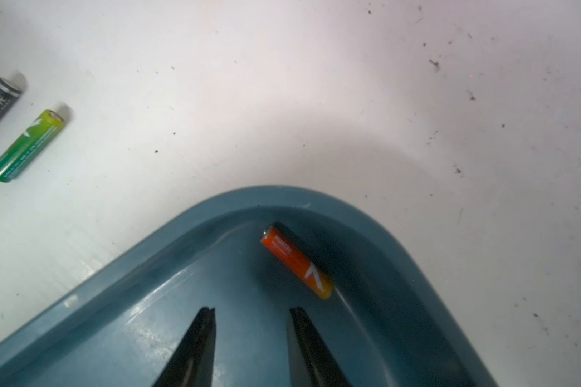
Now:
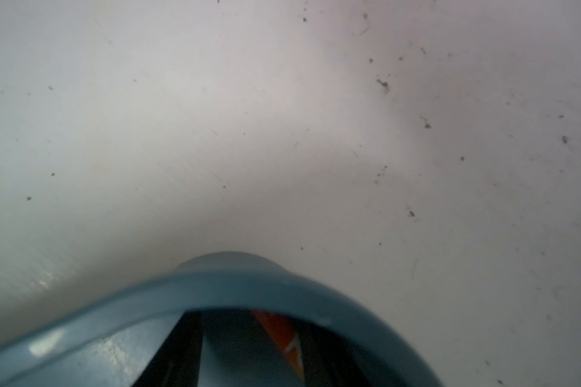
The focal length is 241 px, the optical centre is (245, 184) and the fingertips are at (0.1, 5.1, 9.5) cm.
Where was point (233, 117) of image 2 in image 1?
[311, 91]
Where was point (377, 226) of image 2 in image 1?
[428, 180]
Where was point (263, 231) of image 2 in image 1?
[334, 182]
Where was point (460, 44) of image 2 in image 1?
[503, 29]
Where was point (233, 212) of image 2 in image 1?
[311, 166]
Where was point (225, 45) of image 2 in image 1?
[305, 34]
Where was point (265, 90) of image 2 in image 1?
[336, 69]
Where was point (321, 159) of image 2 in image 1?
[382, 124]
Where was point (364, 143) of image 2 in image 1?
[418, 112]
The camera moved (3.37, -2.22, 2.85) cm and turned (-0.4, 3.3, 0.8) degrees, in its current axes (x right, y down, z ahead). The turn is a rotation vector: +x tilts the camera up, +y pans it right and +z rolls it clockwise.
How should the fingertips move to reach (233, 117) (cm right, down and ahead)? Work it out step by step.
Match in image 1: (311, 91)
Lens distortion: small
Corrected for the turn = (311, 91) rotated by (0.4, -3.3, -0.8) degrees = (295, 90)
Parallax in x = 295 - 233 = 62 px
Pixels from centre = 295 - 245 = 50 px
Depth = (focal length · move right - pixels from centre · move ahead) / parallax = (241 · 3.37 - 50 · 2.85) / 62 = (812.17 - 142.5) / 62 = 669.67 / 62 = 10.8 cm
Right of the camera ≈ -0.5 cm
Down from the camera ≈ -2.8 cm
From the fingertips = (right, down, depth) - fingertips = (-0.5, -2.8, 10.8) - (0.1, 5.1, 9.5) = (-0.6, -7.9, 1.3) cm
Between the fingers? no
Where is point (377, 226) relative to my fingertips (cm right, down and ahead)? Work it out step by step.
Match in image 1: (428, 180)
Lens distortion: small
Corrected for the turn = (428, 180) rotated by (0.4, -3.3, -0.8) degrees = (407, 176)
Parallax in y = 176 - 226 = -50 px
Pixels from centre = 176 - 184 = -8 px
Depth = (focal length · move down - pixels from centre · move ahead) / parallax = (241 · (-2.22) - (-8) · 2.85) / (-50) = (-535.02 - (-22.8)) / (-50) = -512.22 / (-50) = 10.2 cm
Right of the camera = (x - centre x) · depth / focal length = (377 - 245) · 10.2 / 241 = 5.6 cm
Down from the camera = (y - centre y) · depth / focal length = (226 - 184) · 10.2 / 241 = 1.8 cm
From the fingertips = (right, down, depth) - fingertips = (5.6, 1.8, 10.2) - (0.1, 5.1, 9.5) = (5.5, -3.3, 0.7) cm
Between the fingers? no
